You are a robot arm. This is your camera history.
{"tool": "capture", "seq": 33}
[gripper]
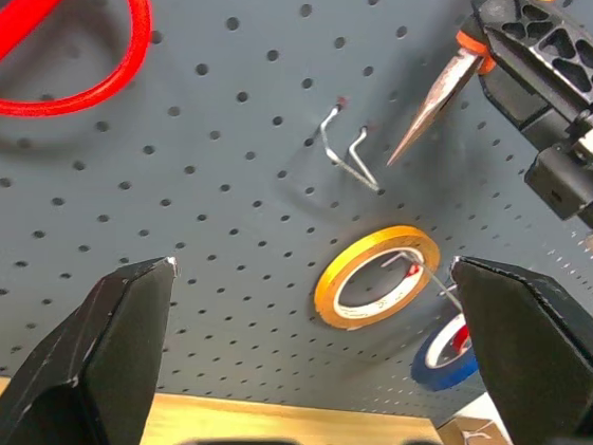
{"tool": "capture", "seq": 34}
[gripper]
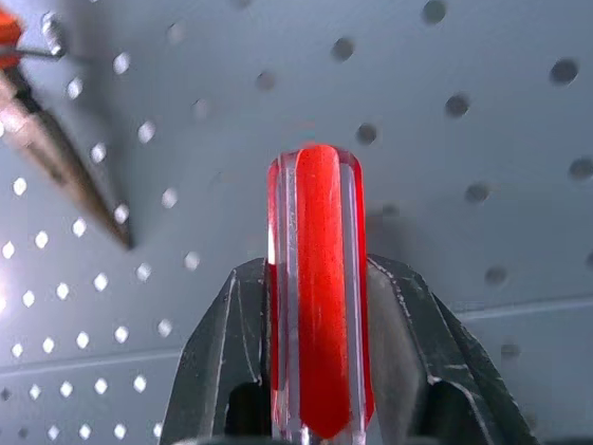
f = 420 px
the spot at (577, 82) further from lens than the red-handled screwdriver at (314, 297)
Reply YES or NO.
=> YES
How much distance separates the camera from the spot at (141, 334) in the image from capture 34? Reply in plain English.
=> That's 16.7 cm.
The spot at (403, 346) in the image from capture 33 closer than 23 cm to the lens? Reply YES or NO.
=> NO
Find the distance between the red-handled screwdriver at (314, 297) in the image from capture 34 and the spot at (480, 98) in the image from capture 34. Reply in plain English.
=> roughly 7.4 cm
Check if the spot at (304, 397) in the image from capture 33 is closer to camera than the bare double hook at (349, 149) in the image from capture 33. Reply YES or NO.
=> NO
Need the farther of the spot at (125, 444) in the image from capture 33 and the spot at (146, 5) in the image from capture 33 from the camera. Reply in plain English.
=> I'd go with the spot at (146, 5) in the image from capture 33.
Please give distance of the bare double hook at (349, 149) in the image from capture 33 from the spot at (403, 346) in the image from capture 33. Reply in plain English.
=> I get 25.7 cm.
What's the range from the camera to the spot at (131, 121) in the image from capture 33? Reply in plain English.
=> Around 19.4 cm.
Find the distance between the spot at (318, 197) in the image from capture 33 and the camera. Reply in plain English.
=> 26.2 cm.
